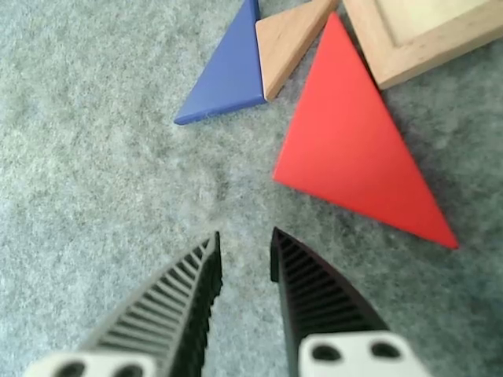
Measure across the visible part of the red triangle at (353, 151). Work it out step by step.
True size ~ 3.8 cm
Endpoints: (289, 185), (396, 129)
Apparent size = sqrt((396 - 289)**2 + (185 - 129)**2) = 121 px
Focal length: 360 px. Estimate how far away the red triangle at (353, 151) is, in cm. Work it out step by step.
Distance from the camera = focal length * true size / apparent size = 360 * 3.8 / 121 = 11.3 cm
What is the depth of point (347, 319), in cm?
8.1
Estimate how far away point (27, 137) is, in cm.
19.1
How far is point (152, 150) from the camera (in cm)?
15.4
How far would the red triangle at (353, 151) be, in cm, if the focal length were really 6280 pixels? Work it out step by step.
Distance from the camera = focal length * true size / apparent size = 6280 * 3.8 / 121 = 197.2 cm
